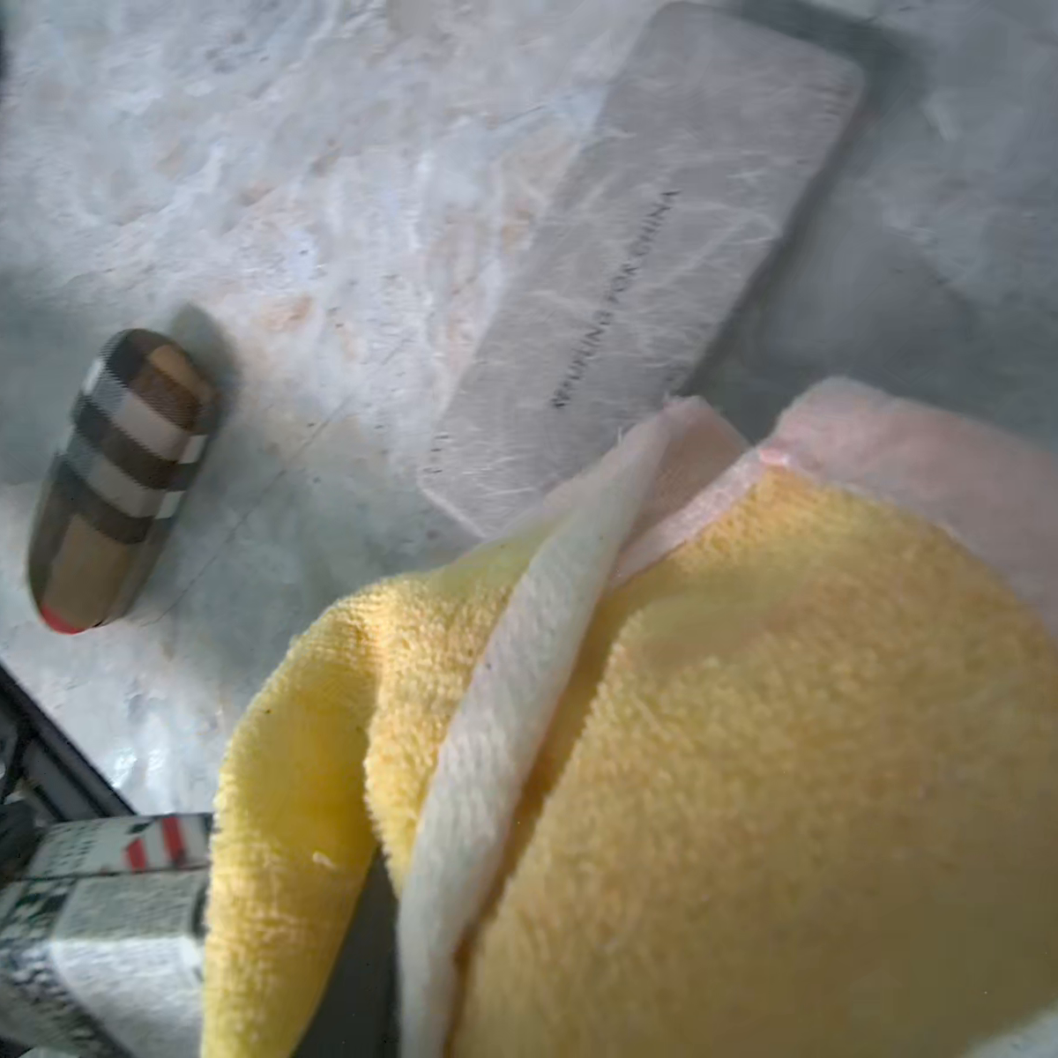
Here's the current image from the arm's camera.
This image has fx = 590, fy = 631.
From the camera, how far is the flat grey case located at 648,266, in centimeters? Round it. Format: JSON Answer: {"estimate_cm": 18}
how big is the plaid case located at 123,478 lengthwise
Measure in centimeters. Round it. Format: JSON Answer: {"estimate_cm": 16}
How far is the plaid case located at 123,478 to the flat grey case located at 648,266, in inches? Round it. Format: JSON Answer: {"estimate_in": 10}
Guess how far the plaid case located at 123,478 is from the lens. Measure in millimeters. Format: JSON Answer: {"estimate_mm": 286}
